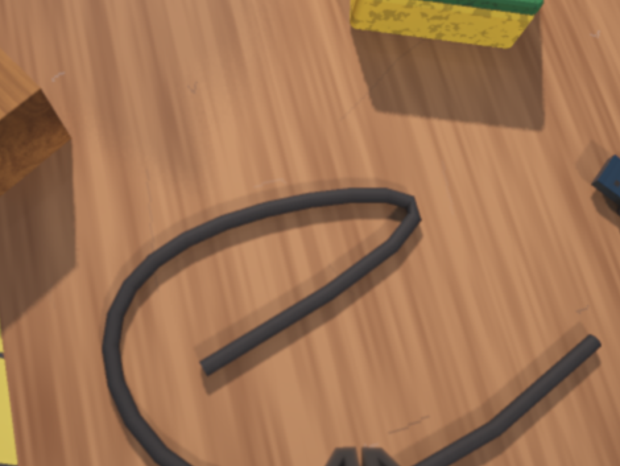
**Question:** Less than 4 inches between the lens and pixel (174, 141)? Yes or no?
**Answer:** no

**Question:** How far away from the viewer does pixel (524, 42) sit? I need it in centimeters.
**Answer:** roughly 22.0 centimeters

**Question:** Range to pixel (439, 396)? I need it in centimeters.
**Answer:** roughly 18.5 centimeters

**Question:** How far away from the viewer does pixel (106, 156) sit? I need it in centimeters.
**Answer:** roughly 19.2 centimeters

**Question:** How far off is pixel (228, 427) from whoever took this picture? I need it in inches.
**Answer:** roughly 6.9 inches

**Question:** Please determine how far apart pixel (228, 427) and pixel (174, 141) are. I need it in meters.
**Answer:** roughly 0.087 meters

